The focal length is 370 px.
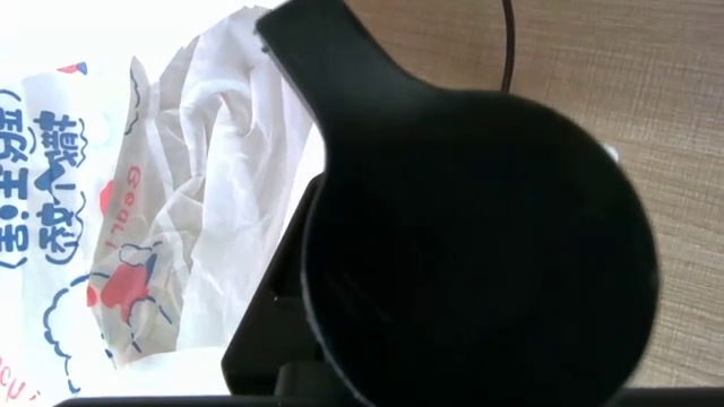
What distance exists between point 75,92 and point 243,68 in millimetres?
116

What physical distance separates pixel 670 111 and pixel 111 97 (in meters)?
0.373

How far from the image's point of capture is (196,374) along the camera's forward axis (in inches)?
9.74

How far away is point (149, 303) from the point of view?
0.277 m

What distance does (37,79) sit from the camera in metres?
0.238

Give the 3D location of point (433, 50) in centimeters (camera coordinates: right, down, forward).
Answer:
(5.1, -10.5, 25.1)

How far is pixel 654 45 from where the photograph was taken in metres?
0.219

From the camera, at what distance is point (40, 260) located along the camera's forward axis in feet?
0.796

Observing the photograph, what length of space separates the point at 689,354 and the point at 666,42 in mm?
179

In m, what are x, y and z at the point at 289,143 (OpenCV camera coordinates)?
(-0.050, -0.043, 0.261)

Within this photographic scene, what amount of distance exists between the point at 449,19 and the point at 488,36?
0.029m

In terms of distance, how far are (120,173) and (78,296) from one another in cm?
9.8

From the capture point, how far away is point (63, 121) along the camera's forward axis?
0.825 ft

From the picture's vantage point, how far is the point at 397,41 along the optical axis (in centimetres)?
25.8

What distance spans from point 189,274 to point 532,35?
11.26 inches

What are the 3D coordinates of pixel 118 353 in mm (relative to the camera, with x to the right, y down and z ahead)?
(-181, 113, 275)

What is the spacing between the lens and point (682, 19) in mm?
217

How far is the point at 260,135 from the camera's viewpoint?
266mm
